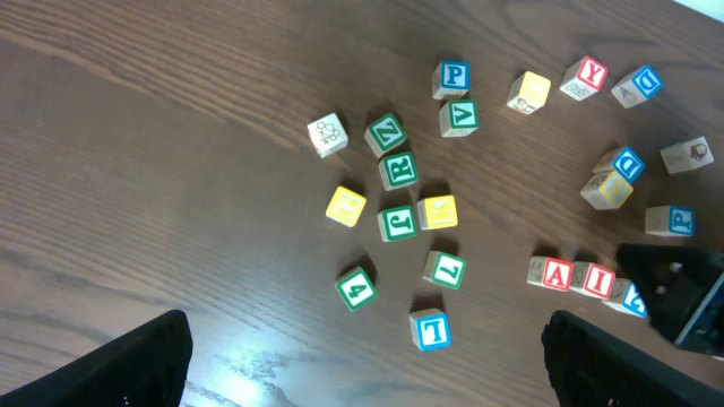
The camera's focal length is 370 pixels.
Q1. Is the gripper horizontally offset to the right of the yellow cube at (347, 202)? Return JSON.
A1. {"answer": true}

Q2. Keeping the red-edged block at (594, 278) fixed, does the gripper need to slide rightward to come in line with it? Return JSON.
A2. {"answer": true}

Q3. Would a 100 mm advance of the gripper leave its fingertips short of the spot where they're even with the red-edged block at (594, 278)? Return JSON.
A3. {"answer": true}

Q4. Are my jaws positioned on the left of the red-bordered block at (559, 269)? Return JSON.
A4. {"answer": true}

